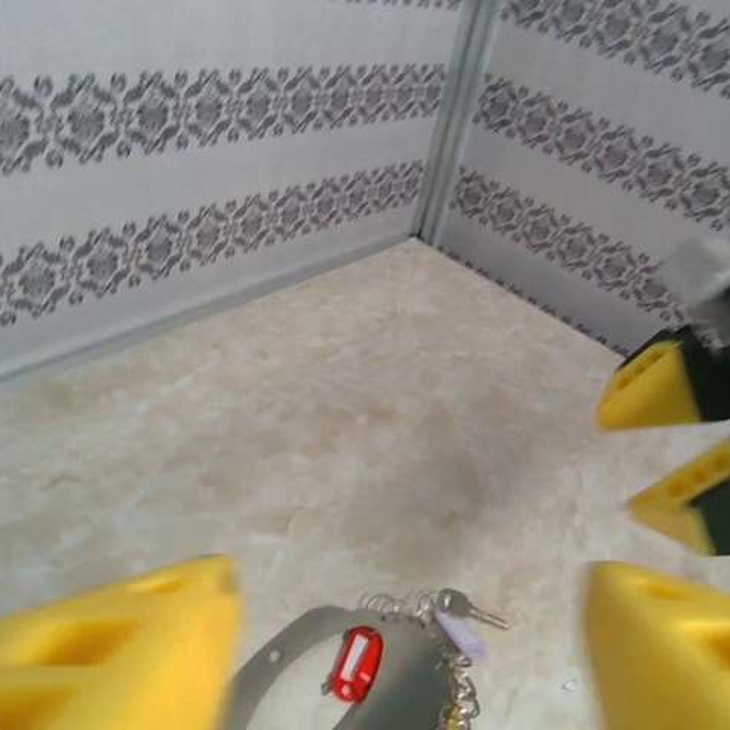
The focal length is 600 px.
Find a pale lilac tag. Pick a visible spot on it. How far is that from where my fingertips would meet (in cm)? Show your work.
Where the fingertips would meet: pixel (411, 588), depth ≈ 9.4 cm
Pale lilac tag: pixel (458, 630), depth ≈ 42.4 cm
Forward = object depth - fingertip depth = 42.4 - 9.4 = 33.0 cm
Right of the fingertips ≈ 3.6 cm
Down from the fingertips ≈ 15.1 cm
Total distance = √(forward² + right² + down²) = √(33.0² + 3.6² + 15.1²) = 36.5 cm
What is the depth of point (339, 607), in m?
0.42
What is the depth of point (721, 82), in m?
0.65
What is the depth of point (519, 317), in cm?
79.3
